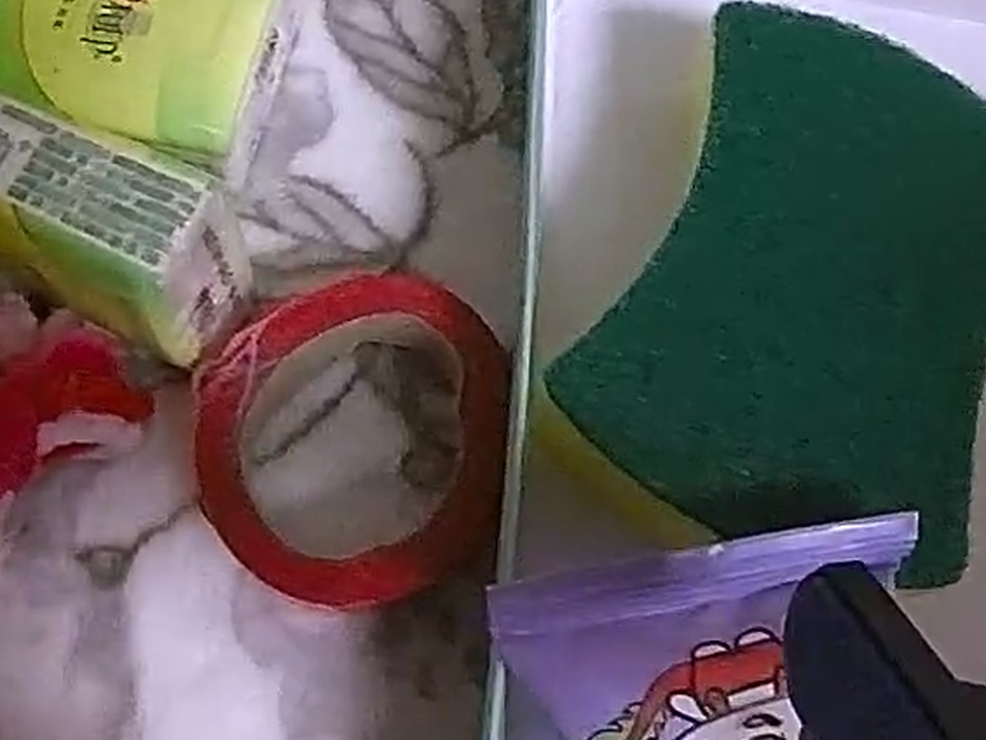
**Question:** Looking at the picture, what's the actual width of the red tape roll located at (337, 315)?
[A] 5 centimetres
[B] 3 centimetres
[C] 16 centimetres
[D] 9 centimetres
**Answer:** [A] 5 centimetres

**Question:** I want to know how far the green sponge located at (793, 363) is from the camera.
[A] 16 centimetres
[B] 3 centimetres
[C] 5 centimetres
[D] 9 centimetres
**Answer:** [A] 16 centimetres

